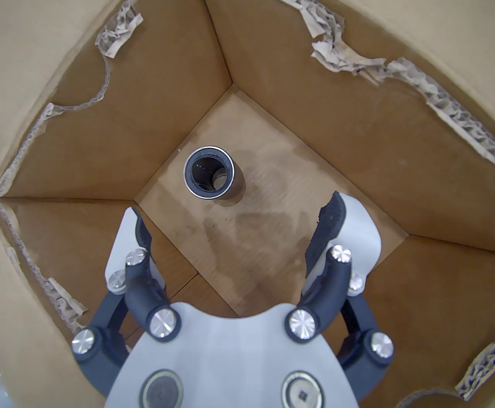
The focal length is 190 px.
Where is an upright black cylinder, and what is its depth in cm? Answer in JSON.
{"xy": [209, 178], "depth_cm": 22.6}
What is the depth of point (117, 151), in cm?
18.2
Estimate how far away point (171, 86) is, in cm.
17.5
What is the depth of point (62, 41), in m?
0.101
